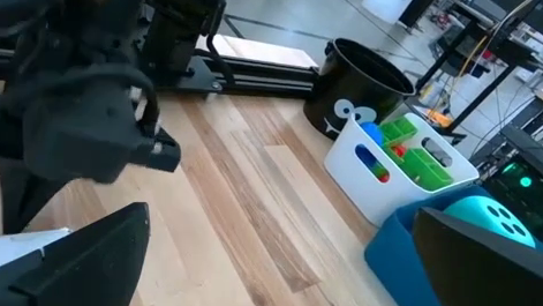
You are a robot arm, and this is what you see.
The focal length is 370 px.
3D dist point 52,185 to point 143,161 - 59 millimeters.
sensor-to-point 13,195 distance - 226 millimeters.
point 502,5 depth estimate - 3011 millimeters.
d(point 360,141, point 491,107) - 3648 millimeters.
